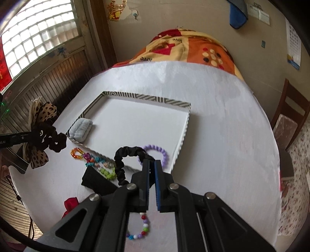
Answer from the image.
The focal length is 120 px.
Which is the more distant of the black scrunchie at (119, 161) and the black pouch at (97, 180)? The black pouch
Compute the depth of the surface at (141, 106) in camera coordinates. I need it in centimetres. Around 38.4 centimetres
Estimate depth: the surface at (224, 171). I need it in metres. Around 0.227 metres
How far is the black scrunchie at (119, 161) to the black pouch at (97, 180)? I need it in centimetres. Around 10.6 centimetres
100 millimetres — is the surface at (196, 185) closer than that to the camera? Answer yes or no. No
